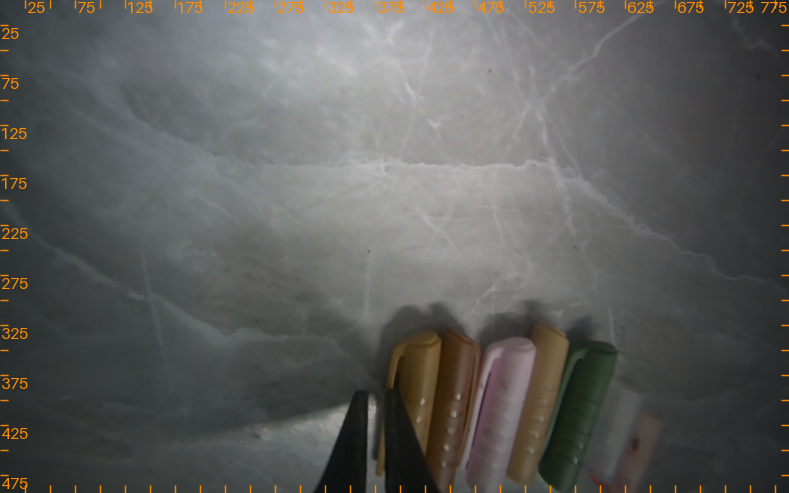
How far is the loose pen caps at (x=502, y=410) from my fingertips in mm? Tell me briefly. 47 mm.
